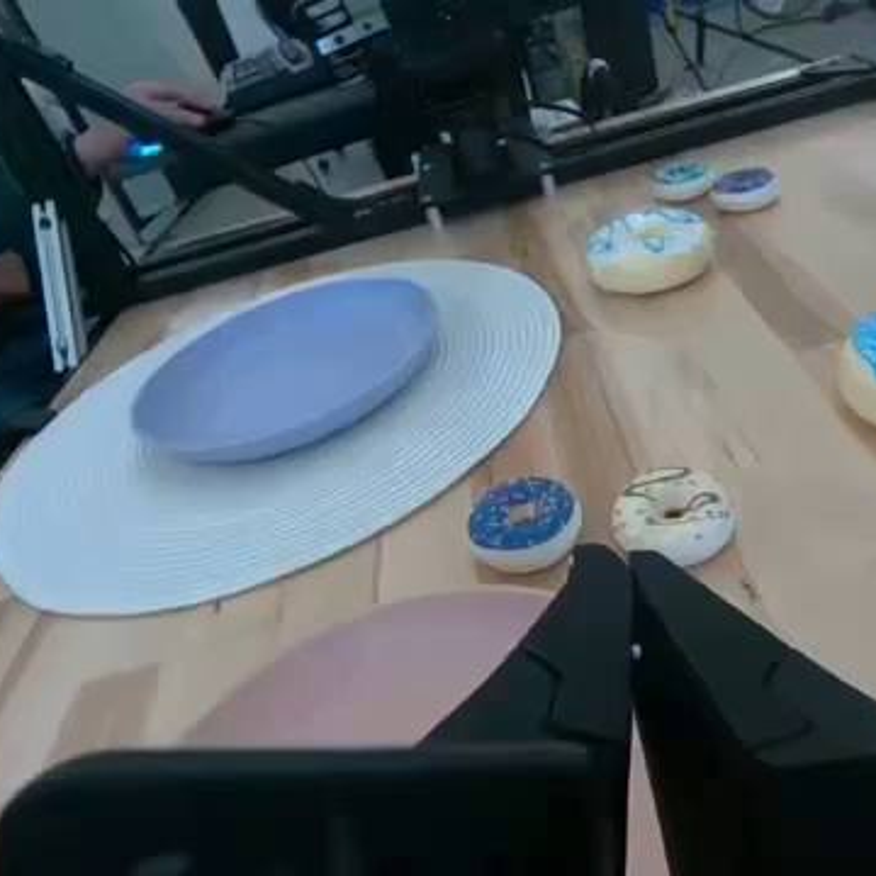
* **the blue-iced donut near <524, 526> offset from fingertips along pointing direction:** 20 centimetres
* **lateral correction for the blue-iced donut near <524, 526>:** left
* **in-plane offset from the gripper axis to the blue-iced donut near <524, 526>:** 2 centimetres to the left, 9 centimetres down
